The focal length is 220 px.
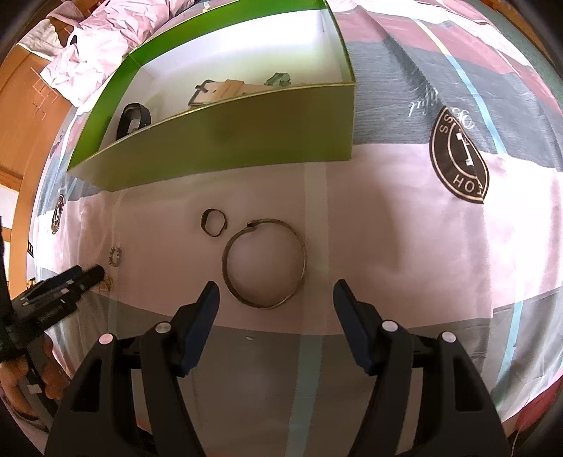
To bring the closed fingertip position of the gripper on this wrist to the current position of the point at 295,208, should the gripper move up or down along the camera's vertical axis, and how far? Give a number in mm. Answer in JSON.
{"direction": "up", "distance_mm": 51}

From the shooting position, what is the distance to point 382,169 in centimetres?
13.5

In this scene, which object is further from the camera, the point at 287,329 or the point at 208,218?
the point at 208,218

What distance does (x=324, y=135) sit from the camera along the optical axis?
11.6 centimetres

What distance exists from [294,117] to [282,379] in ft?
0.53

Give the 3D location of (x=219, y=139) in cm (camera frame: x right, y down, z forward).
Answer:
(-3.6, -5.6, 12.1)

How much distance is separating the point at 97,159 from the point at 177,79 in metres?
0.17

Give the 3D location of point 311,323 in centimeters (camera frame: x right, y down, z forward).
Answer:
(2.1, 6.0, 12.7)

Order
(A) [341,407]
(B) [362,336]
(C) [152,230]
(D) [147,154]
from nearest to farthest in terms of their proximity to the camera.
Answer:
(B) [362,336]
(A) [341,407]
(D) [147,154]
(C) [152,230]

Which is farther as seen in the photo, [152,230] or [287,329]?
[152,230]

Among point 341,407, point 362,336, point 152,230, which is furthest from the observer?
point 152,230

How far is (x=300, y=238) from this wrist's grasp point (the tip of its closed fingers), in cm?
3.5

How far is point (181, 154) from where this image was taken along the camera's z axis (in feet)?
0.45

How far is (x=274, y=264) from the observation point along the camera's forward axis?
0.14m

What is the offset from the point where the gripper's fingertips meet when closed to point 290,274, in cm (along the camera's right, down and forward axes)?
(0.7, -0.8, 0.8)

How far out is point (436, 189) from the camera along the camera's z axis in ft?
0.39

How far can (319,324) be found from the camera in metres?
0.13

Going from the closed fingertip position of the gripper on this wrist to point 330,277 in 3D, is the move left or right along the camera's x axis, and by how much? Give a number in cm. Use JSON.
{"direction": "right", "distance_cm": 3.1}

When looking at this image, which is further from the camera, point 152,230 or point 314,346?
point 152,230

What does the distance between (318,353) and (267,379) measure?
0.04 metres

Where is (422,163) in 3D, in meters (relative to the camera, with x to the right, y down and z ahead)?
(0.105, -0.048, 0.127)

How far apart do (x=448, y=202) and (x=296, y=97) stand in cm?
12.0

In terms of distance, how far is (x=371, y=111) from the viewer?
0.14 meters

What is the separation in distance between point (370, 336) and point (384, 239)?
0.243 ft

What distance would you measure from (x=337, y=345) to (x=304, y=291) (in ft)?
0.14

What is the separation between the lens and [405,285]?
117 mm

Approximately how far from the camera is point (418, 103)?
132 millimetres
